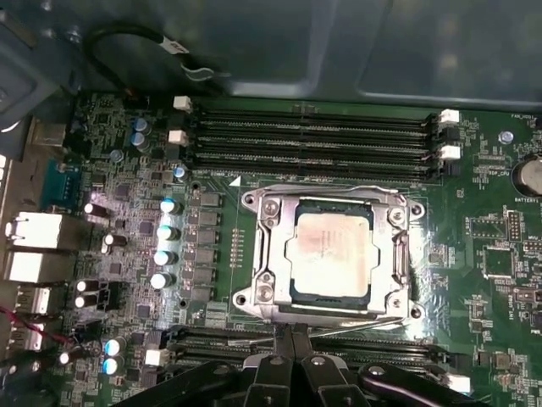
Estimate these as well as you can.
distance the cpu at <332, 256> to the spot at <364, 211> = 32 mm
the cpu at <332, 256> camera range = 180 mm
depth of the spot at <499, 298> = 181 mm
